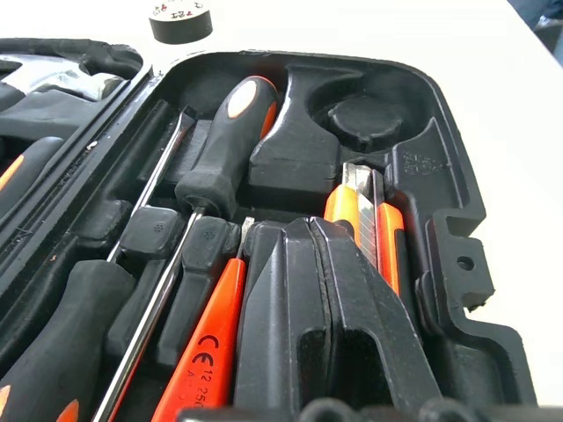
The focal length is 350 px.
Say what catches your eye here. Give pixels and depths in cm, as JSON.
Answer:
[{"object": "slim orange tester screwdriver", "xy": [207, 347], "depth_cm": 9.5}]

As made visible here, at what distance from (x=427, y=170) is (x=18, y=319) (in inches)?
5.79

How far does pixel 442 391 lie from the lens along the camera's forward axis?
89 mm

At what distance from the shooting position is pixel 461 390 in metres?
0.085

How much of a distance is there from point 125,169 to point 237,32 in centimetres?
18.6

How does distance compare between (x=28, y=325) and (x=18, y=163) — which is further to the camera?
(x=18, y=163)

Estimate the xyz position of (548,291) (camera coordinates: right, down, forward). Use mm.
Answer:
(95, 28, 121)

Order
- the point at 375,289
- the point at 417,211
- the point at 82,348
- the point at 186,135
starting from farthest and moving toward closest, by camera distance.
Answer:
the point at 186,135 → the point at 417,211 → the point at 82,348 → the point at 375,289

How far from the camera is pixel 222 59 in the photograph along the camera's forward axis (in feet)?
0.650

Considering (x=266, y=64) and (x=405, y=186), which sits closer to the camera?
(x=405, y=186)

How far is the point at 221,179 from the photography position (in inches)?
5.28

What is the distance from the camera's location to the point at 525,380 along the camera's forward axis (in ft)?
0.271

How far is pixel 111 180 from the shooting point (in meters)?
0.140

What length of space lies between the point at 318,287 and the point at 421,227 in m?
0.068

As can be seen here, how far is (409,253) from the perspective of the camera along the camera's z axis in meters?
0.116

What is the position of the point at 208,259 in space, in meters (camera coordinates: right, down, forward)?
(-0.024, 0.015, 0.113)

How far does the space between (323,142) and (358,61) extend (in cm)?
6.7

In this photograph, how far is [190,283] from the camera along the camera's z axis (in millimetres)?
112
